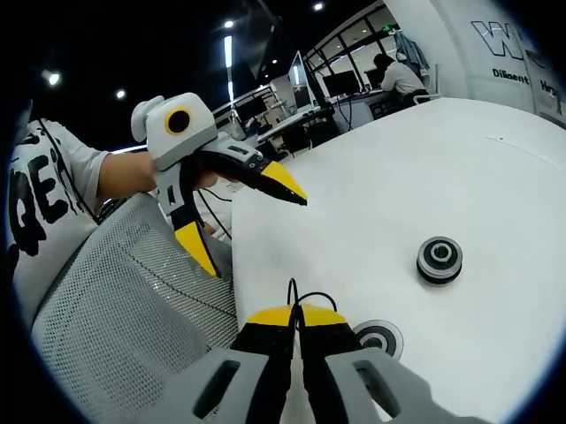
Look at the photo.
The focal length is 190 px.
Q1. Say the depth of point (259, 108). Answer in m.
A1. That's 3.06m.

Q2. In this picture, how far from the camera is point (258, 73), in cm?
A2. Looks like 73cm.

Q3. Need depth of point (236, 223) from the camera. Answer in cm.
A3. Close to 38cm.

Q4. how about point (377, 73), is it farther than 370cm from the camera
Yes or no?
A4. no

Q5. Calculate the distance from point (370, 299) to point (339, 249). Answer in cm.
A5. I get 7cm.

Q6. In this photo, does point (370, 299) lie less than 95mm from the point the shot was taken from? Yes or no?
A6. no

